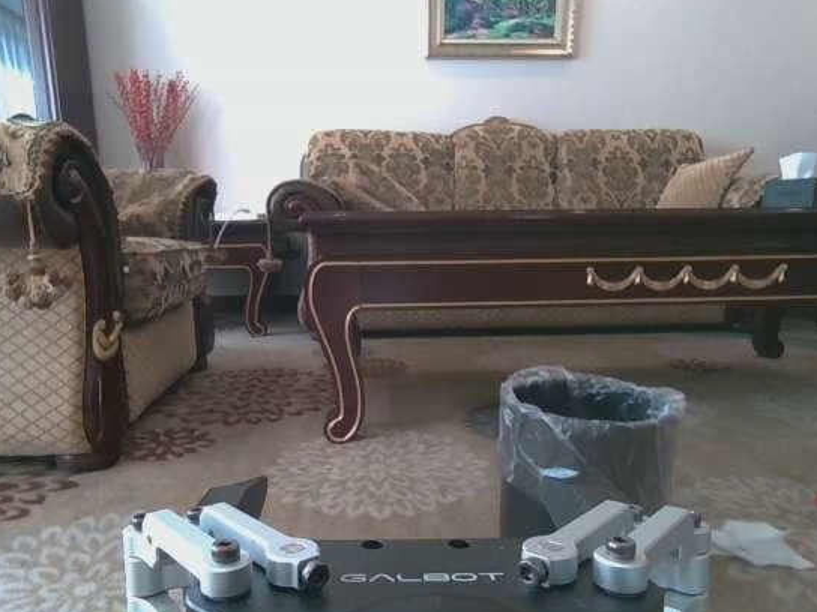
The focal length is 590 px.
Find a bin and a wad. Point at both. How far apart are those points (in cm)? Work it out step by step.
Bin: pixel (592, 443), depth ≈ 67.7 cm
Wad: pixel (762, 542), depth ≈ 87.9 cm
Offset in the image plane ≈ 37.8 cm
Depth offset = 87.9 − 67.7 = 20.2 cm
Straight-line distance = √(offset in the image plane² + depth offset²) = √(37.8² + 20.2²) = 42.9 cm
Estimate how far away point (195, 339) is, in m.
1.907
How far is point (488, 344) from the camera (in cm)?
238.8
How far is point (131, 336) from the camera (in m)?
1.345
